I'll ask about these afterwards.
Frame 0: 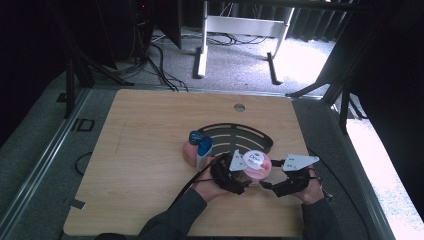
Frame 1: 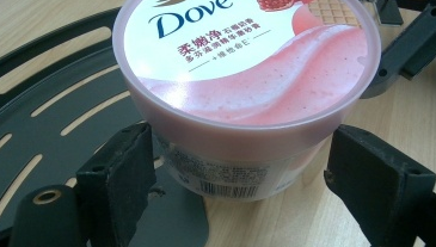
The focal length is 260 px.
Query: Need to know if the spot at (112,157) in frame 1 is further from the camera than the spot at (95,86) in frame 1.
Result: no
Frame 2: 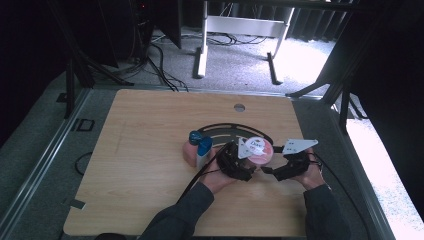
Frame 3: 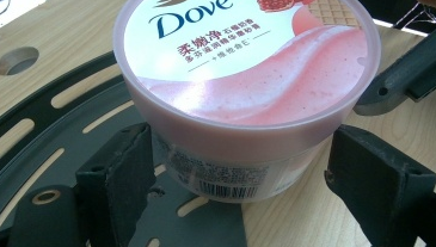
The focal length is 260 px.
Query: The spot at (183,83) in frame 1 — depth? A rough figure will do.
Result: Roughly 7 cm from the viewpoint.
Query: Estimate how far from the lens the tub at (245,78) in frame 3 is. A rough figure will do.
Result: The camera is 7 cm from the tub at (245,78) in frame 3.
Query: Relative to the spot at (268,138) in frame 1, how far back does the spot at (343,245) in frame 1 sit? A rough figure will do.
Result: 9 cm.
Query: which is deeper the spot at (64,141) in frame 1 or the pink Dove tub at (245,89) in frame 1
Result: The spot at (64,141) in frame 1 lies farther out.
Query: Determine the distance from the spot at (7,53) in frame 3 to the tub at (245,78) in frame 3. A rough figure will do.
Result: 37 cm or so.
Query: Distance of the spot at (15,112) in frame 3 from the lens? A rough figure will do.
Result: Approximately 21 cm.
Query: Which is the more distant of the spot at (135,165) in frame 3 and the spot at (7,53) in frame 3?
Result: The spot at (7,53) in frame 3 is more distant.
